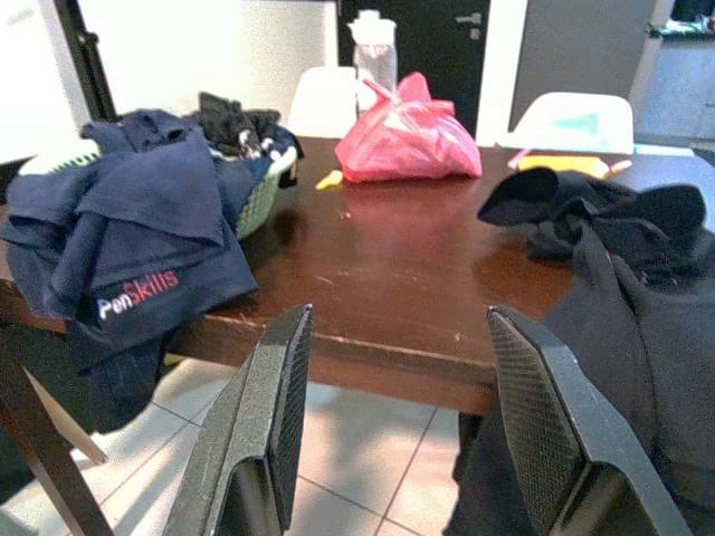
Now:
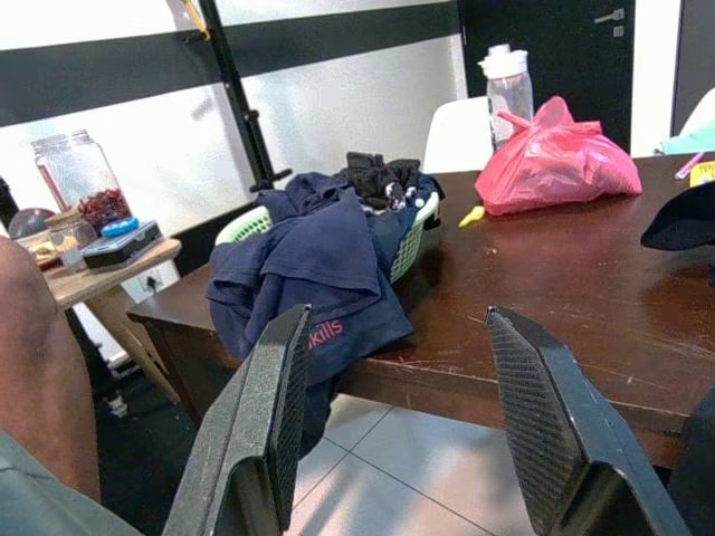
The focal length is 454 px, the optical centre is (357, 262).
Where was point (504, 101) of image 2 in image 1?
[370, 72]
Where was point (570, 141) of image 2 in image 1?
[426, 117]
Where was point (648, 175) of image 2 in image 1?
[487, 162]
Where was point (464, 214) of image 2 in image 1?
[321, 178]
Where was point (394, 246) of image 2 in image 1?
[243, 195]
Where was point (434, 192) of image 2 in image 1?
[291, 147]
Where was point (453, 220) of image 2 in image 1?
[310, 182]
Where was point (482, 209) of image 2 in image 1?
[340, 174]
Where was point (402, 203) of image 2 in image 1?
[257, 154]
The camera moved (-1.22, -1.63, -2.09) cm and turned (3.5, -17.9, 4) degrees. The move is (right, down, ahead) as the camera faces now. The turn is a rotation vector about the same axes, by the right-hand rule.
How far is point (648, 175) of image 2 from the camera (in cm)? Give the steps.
Same point in image 1: (487, 162)
Lens distortion: small
Corrected for the turn = (487, 162) rotated by (-3.5, 17.9, -4) degrees = (651, 162)
Shift in y = 162 - 175 = -13 px
Pixels from centre = 162 - 262 = -100 px
Depth = (focal length * move down - pixels from centre * move ahead) / shift = (454 * (-1.63) - (-100) * (-2.09)) / (-13) = (-740.02 - 209) / (-13) = -949.02 / (-13) = 73.0 cm
